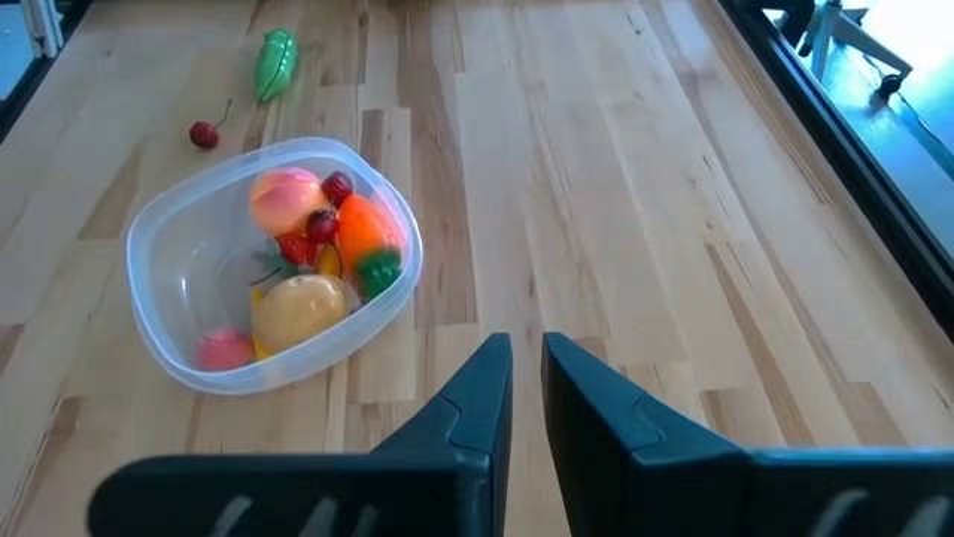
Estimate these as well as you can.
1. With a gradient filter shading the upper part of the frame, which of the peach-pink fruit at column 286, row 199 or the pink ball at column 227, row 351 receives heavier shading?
the peach-pink fruit
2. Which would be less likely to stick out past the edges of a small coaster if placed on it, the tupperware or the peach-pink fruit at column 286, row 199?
the peach-pink fruit
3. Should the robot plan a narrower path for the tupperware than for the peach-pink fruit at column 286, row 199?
no
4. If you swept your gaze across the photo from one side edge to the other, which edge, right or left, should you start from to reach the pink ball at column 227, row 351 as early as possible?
left
